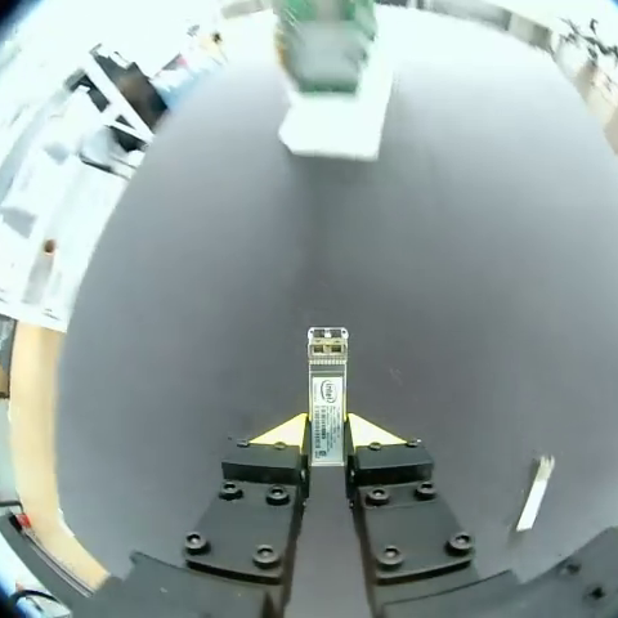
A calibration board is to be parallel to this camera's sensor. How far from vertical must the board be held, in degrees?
72

